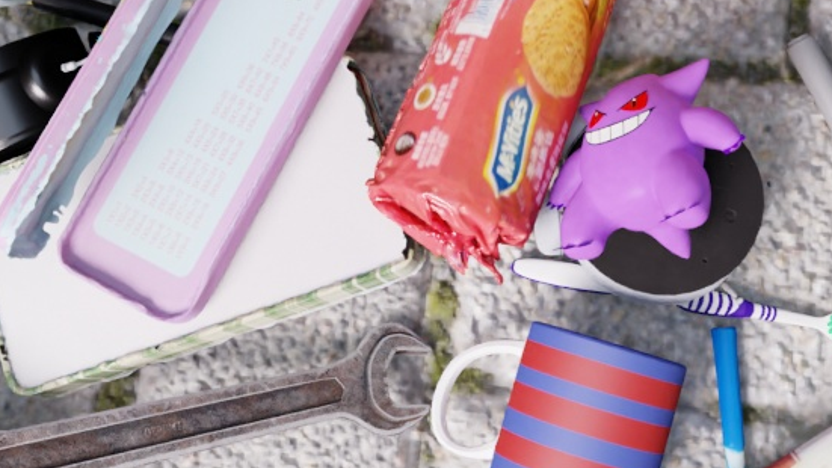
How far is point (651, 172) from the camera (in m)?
0.596
